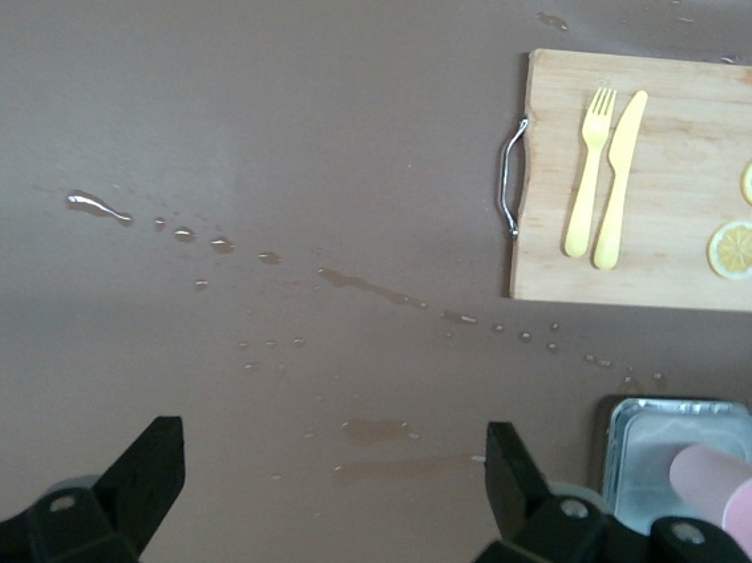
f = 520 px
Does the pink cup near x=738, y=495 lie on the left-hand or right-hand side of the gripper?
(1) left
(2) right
2

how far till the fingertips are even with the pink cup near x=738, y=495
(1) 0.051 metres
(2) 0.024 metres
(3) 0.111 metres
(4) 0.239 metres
4

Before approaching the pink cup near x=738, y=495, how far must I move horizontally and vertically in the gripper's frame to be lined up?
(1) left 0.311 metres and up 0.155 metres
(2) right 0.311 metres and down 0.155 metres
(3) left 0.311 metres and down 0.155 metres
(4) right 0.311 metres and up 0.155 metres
2

